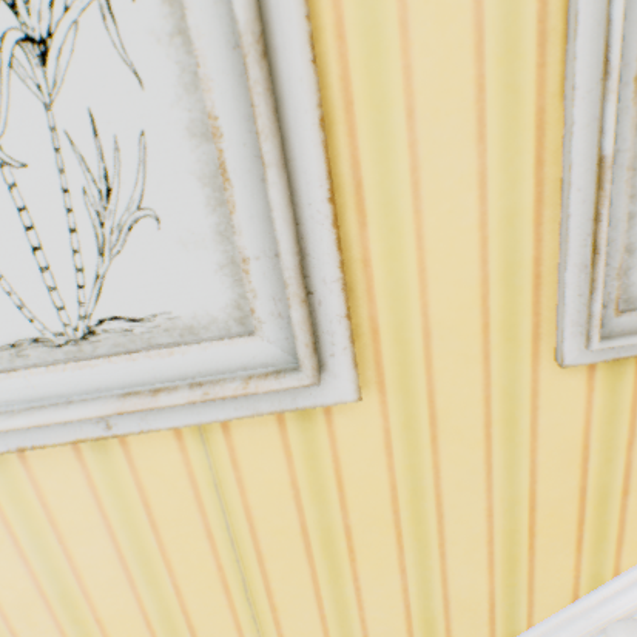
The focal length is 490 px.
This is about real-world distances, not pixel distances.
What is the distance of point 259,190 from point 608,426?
26.5 inches

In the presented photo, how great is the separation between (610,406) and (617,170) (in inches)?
15.1

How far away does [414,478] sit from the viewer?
2.77 feet

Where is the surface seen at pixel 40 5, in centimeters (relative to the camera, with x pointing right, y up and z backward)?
(-30, 34, -51)

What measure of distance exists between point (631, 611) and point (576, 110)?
97 centimetres

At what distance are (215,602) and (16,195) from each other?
2.56 feet

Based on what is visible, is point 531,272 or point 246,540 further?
point 246,540

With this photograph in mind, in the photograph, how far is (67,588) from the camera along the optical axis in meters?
0.92

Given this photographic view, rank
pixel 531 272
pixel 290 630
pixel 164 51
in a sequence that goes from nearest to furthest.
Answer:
pixel 164 51 < pixel 531 272 < pixel 290 630

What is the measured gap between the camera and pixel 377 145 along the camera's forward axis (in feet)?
1.99

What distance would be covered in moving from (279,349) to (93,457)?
1.20ft

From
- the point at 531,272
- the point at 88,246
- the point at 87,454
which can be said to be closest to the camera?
the point at 88,246

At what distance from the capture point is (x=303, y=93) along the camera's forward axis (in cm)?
54

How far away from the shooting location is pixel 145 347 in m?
0.69

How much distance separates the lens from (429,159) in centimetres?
62

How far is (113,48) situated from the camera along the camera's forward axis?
53 centimetres

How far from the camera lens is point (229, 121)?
0.55 meters

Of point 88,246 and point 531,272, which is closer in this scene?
point 88,246

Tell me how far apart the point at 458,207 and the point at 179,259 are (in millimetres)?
375

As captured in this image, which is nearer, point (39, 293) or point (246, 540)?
point (39, 293)

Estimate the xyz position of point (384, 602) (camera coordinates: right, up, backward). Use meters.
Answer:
(0.12, -0.53, -0.97)

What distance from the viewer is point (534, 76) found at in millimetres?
581

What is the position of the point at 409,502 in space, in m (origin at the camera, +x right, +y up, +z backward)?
(0.15, -0.31, -0.87)
